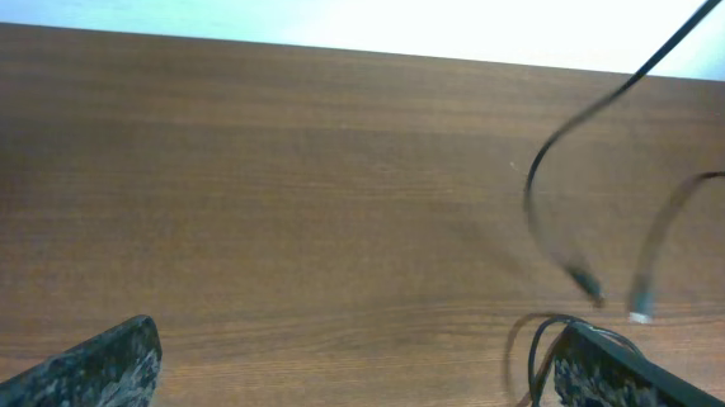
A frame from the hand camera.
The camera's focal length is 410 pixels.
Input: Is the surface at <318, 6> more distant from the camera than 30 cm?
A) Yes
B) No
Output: A)
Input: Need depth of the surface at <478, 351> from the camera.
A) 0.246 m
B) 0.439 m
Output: B)
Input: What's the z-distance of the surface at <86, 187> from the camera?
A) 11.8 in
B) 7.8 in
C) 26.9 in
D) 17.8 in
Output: D)
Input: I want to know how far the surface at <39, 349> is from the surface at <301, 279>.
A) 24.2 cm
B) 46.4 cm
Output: A)
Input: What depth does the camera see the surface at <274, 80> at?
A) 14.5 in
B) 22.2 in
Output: B)
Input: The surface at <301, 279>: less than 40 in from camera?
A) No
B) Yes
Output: B)
